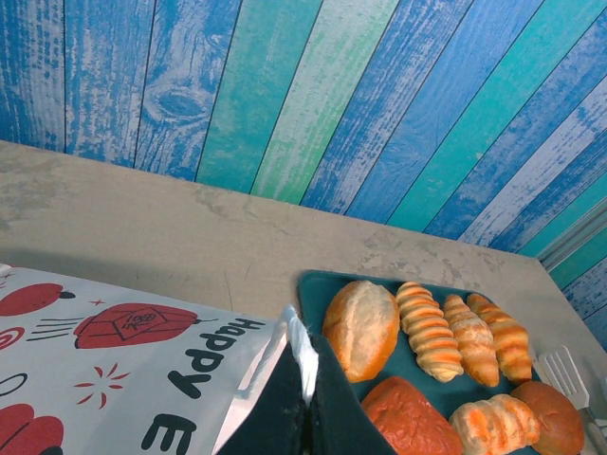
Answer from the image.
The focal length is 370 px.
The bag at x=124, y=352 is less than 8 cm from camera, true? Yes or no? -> no
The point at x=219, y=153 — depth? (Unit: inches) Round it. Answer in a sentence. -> In camera coordinates, the point at x=219, y=153 has a depth of 23 in.
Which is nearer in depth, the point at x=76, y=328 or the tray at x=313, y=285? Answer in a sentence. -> Between the point at x=76, y=328 and the tray at x=313, y=285, the lens is nearest to the point at x=76, y=328.
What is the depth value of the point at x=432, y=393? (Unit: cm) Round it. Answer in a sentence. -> The point at x=432, y=393 appears at a camera distance of 47 cm.
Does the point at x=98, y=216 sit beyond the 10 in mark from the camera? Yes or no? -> yes
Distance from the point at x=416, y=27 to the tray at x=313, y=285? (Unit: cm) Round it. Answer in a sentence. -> The real-world distance between the tray at x=313, y=285 and the point at x=416, y=27 is approximately 38 cm.
